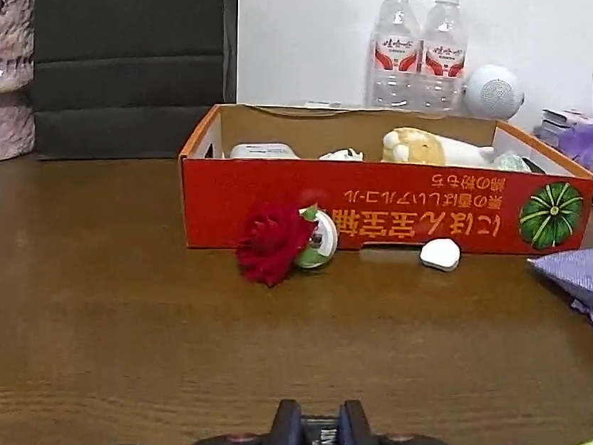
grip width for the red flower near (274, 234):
2.3 in
